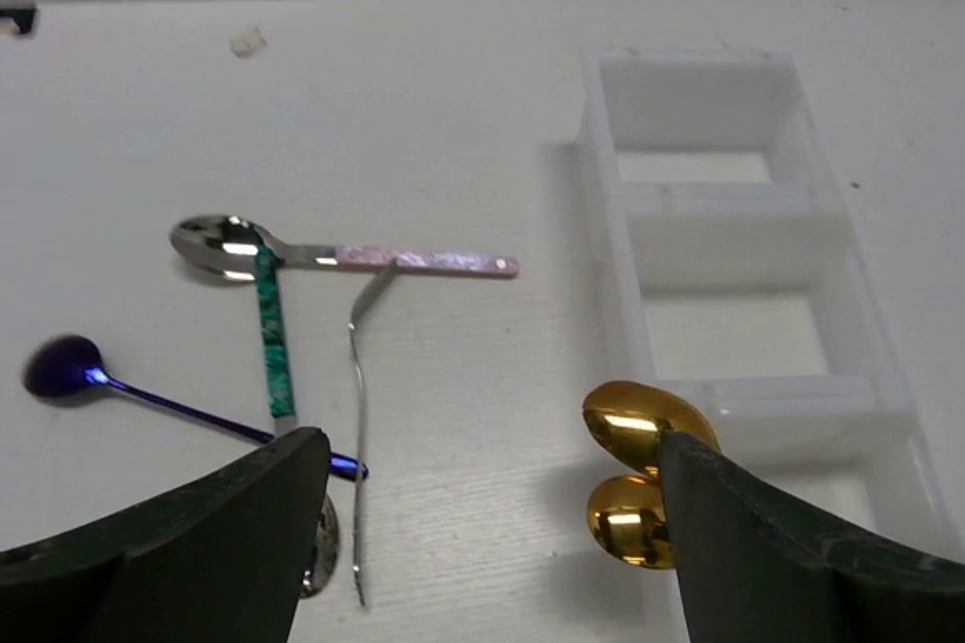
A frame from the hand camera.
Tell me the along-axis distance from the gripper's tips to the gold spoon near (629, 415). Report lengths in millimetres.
about 90 millimetres
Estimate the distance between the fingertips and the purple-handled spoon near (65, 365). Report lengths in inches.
about 12.8 inches
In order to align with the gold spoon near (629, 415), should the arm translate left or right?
right
